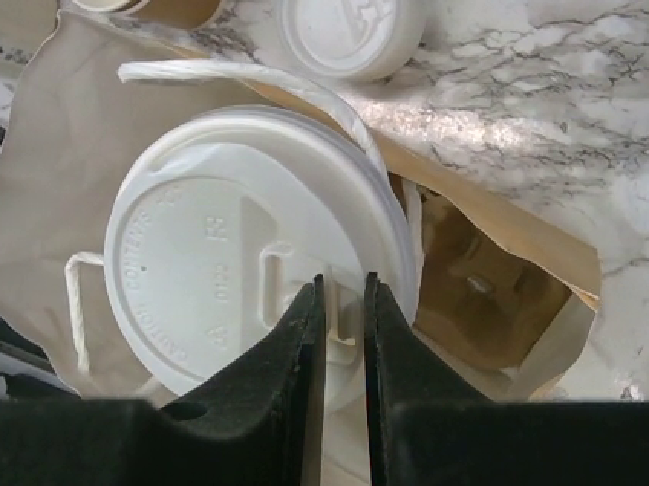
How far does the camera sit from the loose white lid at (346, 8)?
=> About 40.2 cm.
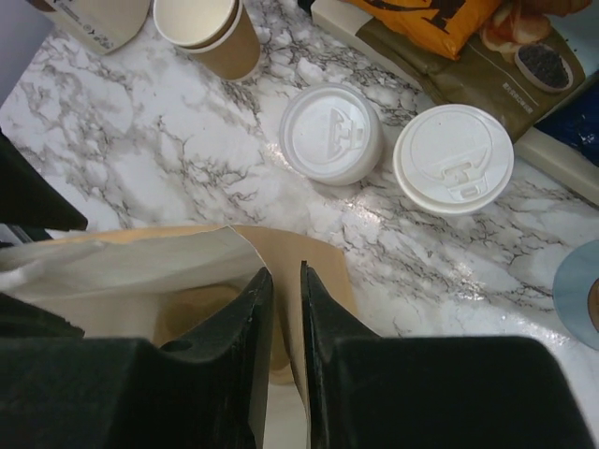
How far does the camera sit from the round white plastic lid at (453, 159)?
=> About 28.0 cm.
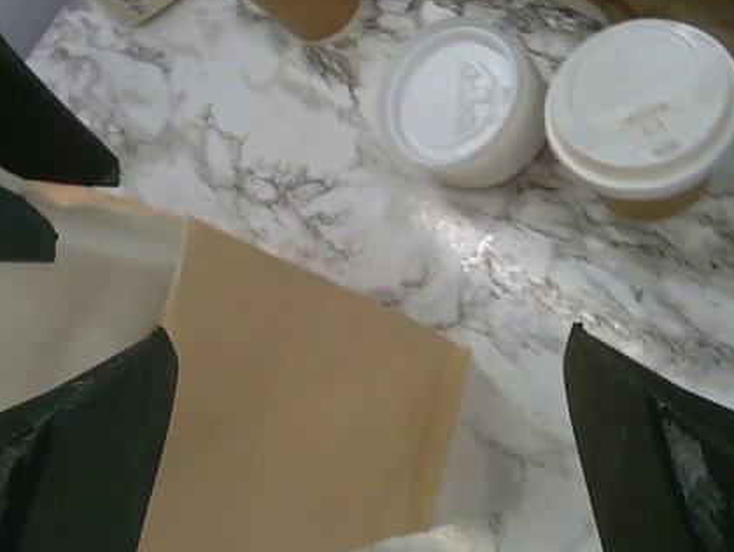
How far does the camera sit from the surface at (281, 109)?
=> About 53.0 cm.
